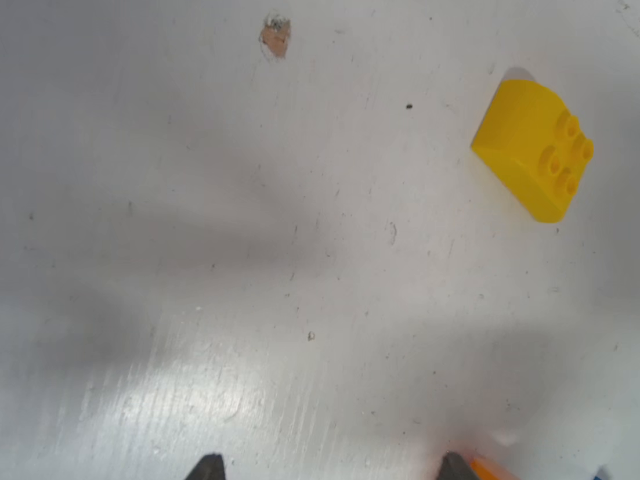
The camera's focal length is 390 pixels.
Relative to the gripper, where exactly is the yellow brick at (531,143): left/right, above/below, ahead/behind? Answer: 9.2 cm to the right; 4.8 cm up; 9.8 cm forward
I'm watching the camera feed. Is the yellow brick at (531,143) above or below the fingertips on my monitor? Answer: above
